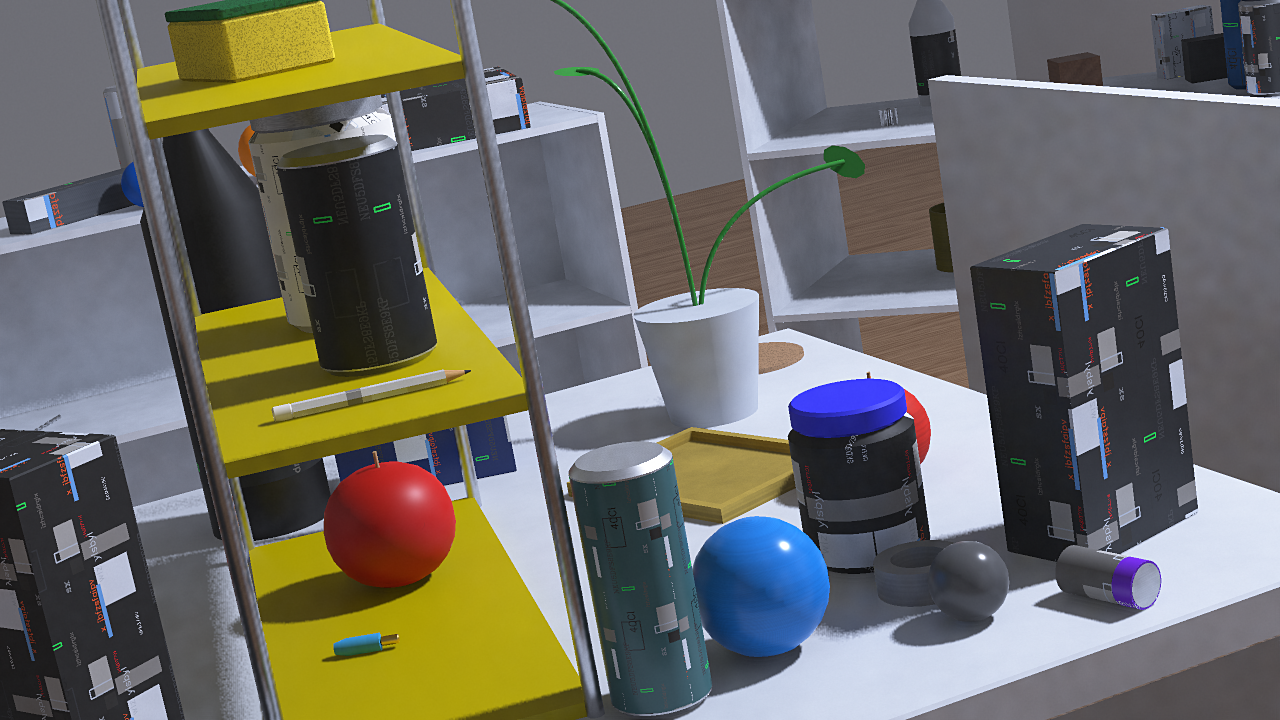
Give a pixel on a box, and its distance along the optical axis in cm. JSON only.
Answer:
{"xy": [1086, 389], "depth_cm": 110.1}

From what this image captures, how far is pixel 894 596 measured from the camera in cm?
111.5

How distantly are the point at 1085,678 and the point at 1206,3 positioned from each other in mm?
4773

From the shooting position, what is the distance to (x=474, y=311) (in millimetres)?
2659

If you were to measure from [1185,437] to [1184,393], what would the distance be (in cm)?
2.6

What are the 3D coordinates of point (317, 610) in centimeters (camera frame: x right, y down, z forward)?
(-19.9, 15.4, 124.5)

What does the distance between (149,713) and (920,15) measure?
1.944 metres

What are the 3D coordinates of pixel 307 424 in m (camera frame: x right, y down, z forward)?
(-0.167, 0.032, 1.018)

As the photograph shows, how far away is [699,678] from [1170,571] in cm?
27.1

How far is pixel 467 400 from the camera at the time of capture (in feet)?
3.312

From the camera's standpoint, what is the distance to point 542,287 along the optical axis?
8.968ft

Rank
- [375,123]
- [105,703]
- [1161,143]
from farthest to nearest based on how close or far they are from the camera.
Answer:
[1161,143]
[375,123]
[105,703]

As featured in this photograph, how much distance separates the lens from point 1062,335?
1.085 metres

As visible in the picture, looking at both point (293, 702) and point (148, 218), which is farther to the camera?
point (293, 702)

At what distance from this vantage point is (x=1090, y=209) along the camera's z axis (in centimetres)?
160.6

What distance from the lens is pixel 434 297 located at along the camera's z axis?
1272 mm

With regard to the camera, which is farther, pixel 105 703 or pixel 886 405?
pixel 886 405

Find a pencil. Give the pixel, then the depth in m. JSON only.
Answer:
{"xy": [365, 394], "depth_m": 1.038}

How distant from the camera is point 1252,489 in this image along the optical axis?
119.6cm
